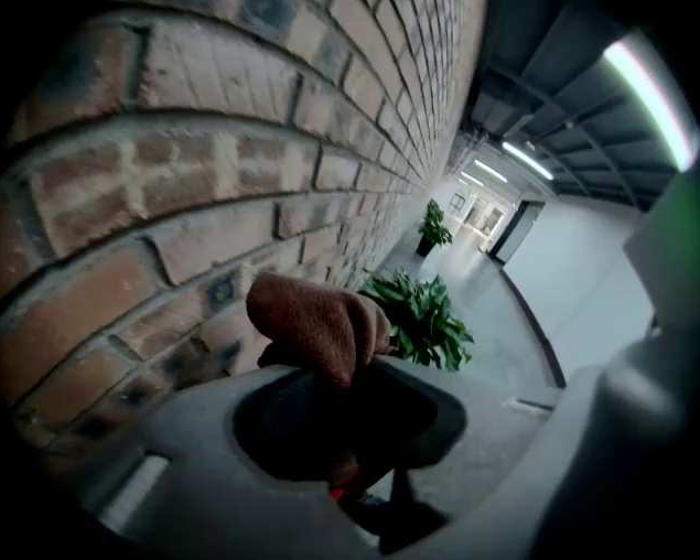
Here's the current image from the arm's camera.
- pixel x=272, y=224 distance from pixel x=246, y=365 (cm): 28.2
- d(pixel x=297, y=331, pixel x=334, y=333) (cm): 2.1
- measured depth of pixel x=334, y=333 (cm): 9.0
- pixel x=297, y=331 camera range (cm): 8.6
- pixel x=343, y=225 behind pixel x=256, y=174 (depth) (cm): 22.6
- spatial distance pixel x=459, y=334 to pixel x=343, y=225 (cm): 60.5
